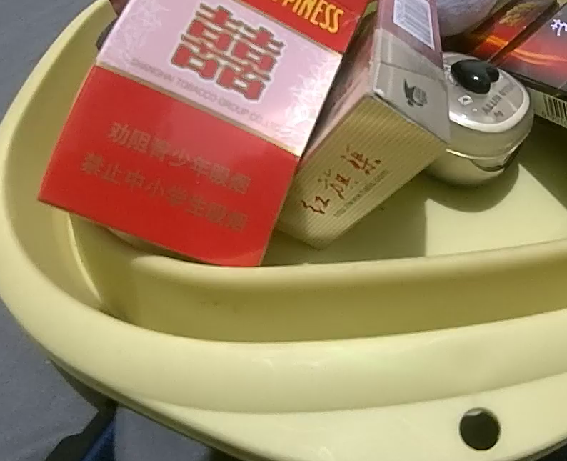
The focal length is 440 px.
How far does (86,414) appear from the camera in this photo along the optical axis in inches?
4.21

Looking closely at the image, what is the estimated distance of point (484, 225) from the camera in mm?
127

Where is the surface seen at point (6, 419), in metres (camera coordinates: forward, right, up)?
(0.104, -0.087, -0.054)

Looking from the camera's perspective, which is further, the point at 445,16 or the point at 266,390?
the point at 445,16

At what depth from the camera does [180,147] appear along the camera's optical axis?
8.8cm

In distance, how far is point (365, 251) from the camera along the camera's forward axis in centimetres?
12.5

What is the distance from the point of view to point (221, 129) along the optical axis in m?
0.091

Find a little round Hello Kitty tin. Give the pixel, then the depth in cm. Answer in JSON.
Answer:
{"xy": [485, 116], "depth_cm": 11.7}

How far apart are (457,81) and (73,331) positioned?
4.91 inches

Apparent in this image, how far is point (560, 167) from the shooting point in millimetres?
137

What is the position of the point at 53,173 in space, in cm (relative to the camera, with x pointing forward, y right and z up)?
(7.9, -4.7, 1.2)

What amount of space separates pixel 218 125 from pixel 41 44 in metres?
0.260

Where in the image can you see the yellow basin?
(343, 366)

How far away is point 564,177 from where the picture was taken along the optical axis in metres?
0.134

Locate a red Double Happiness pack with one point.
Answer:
(199, 79)

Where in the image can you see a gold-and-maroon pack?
(371, 129)

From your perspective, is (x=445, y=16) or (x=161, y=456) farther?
(x=445, y=16)

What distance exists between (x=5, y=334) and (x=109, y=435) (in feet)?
0.207

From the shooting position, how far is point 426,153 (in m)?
0.091

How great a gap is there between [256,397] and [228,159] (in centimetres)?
4.9
